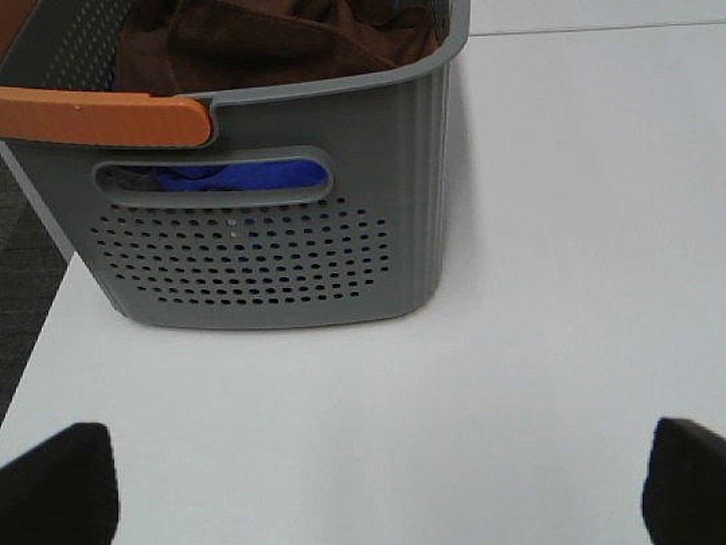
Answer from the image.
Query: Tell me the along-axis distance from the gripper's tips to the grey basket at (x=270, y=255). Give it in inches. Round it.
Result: 11 inches
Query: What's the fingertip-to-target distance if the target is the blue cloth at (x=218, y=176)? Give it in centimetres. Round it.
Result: 26 centimetres
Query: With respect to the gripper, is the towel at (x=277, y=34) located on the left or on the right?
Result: left
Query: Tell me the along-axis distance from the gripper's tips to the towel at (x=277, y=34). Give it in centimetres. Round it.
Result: 39 centimetres
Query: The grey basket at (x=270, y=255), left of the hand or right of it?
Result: left
